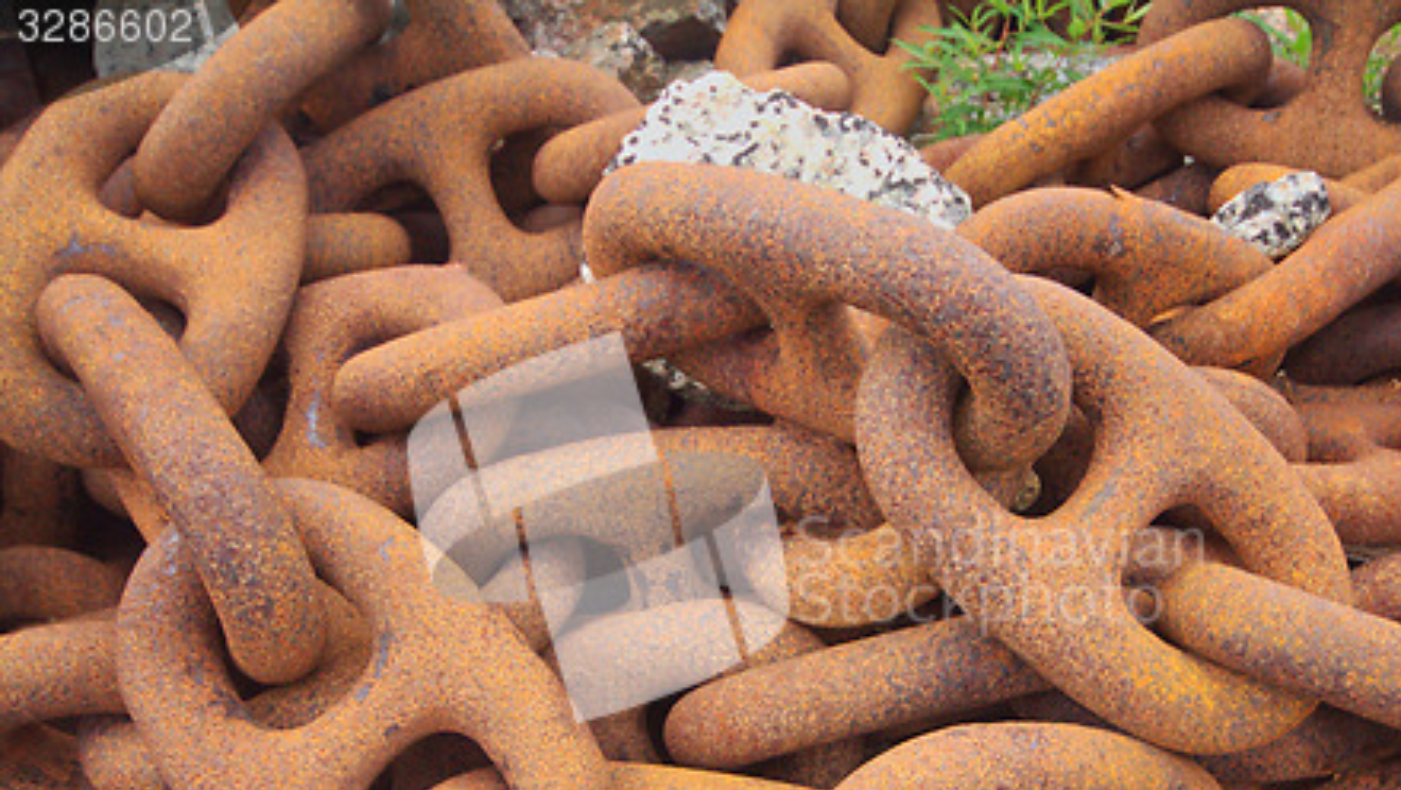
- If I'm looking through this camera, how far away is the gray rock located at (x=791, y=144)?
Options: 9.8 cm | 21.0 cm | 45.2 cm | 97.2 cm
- 97.2 cm
